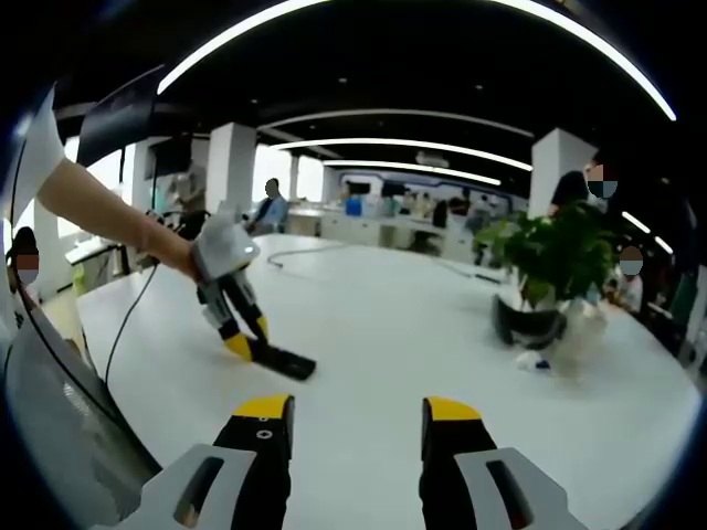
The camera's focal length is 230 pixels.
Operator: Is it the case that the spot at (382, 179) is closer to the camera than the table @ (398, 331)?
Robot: no
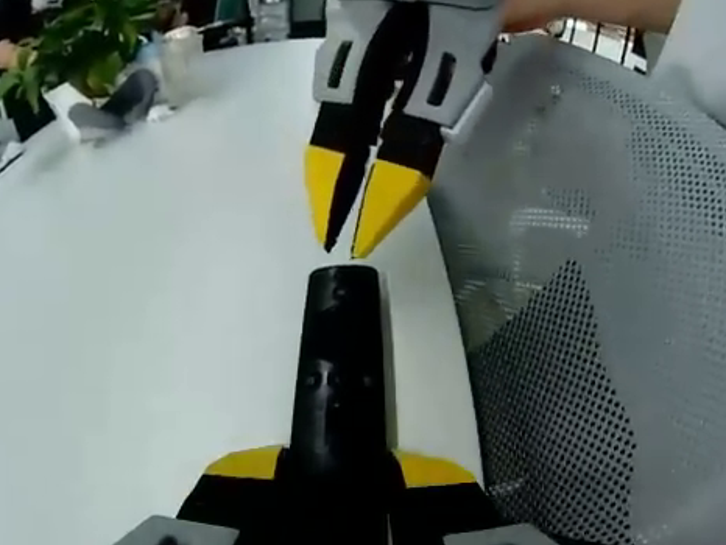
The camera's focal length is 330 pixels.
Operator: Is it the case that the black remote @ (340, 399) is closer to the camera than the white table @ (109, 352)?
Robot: yes
